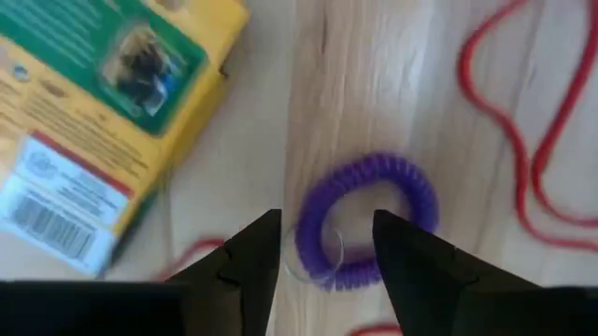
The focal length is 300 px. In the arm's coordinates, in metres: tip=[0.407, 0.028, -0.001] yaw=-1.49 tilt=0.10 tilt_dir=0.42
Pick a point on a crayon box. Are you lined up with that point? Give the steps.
Crayon box: at (103, 121)
Spot straight below the gripper: (327, 215)
Offset right in the image: about -0.074 m
Offset up in the image: about 0.035 m
Image right, in the arm's axes = (cos(yaw), sin(yaw)) = (cos(-1.49), sin(-1.49)) = (0.081, -0.997)
Image up, in the arm's axes = (-sin(yaw), cos(yaw)) = (0.997, 0.081)
Move = offset right * image right + offset up * image up = -0.074 * (0.081, -0.997) + 0.035 * (0.997, 0.081) = (0.029, 0.077) m
New position = tip + move = (0.407, 0.028) + (0.029, 0.077) = (0.436, 0.105) m
Distance to move = sqrt(0.029^2 + 0.077^2) = 0.082 m
Lined up (within 0.02 m)? 0.082 >= 0.02, so no
